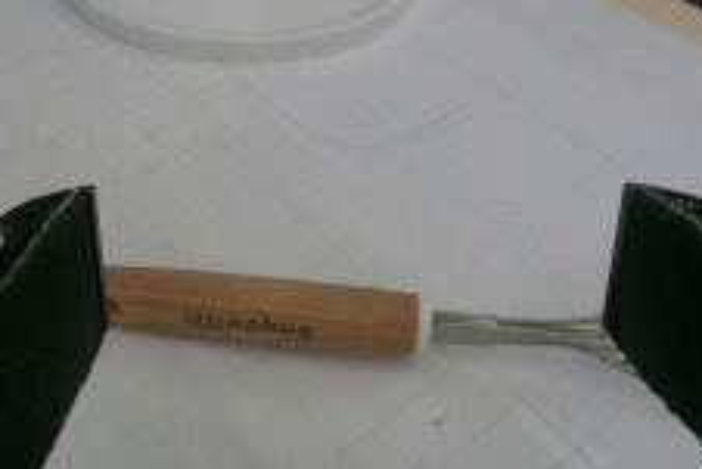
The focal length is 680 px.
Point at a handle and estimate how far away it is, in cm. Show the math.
Pixel: (312, 315)
Edges: (262, 342), (269, 277)
Size in the image = √((269 - 262)² + (342 - 277)²) = 65 px
Real size ≈ 1.9 cm
Depth = focal length × real size / size in the image = 680 × 1.9 / 65 = 19.9 cm
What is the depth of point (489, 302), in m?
0.22
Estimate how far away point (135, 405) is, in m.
0.19
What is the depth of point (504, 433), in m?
0.19
